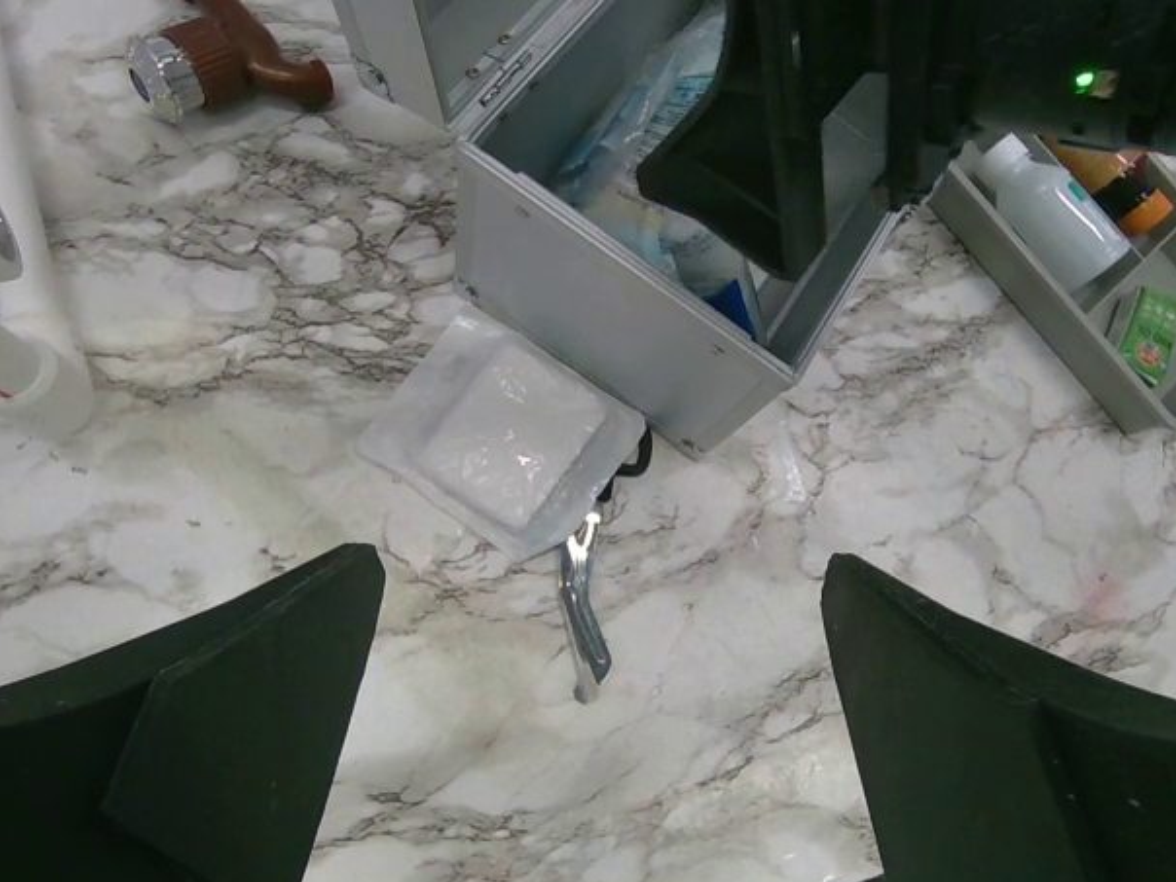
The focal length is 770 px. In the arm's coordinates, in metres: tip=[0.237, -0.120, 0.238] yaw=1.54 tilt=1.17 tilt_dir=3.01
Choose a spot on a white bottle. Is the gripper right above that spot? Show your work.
White bottle: pixel (1046, 205)
Spot straight below the gripper: (506, 648)
Offset right in the image ≈ 0.303 m
Offset up in the image ≈ 0.255 m
Image right, in the arm's axes = (cos(yaw), sin(yaw)) = (cos(1.54), sin(1.54)) = (0.031, 1.000)
Image up, in the arm's axes = (-sin(yaw), cos(yaw)) = (-1.000, 0.031)
Move = offset right × image right + offset up × image up = 0.303 × (0.031, 1.000) + 0.255 × (-1.000, 0.031) = (-0.246, 0.311) m
New position = tip + move = (0.237, -0.120) + (-0.246, 0.311) = (-0.009, 0.191) m
Length of the move = √((-0.246)² + 0.311²) = 0.397 m
Lined up (within 0.02 m)? 0.397 ≥ 0.02, so no
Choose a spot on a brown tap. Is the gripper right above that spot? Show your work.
Brown tap: pixel (220, 57)
Spot straight below the gripper: (506, 648)
Offset right in the image ≈ -0.153 m
Offset up in the image ≈ 0.275 m
Image right, in the arm's axes = (cos(yaw), sin(yaw)) = (cos(1.54), sin(1.54)) = (0.031, 1.000)
Image up, in the arm's axes = (-sin(yaw), cos(yaw)) = (-1.000, 0.031)
Move = offset right × image right + offset up × image up = -0.153 × (0.031, 1.000) + 0.275 × (-1.000, 0.031) = (-0.280, -0.144) m
New position = tip + move = (0.237, -0.120) + (-0.280, -0.144) = (-0.043, -0.264) m
Length of the move = √((-0.280)² + (-0.144)²) = 0.315 m
Lined up (within 0.02 m)? 0.315 ≥ 0.02, so no
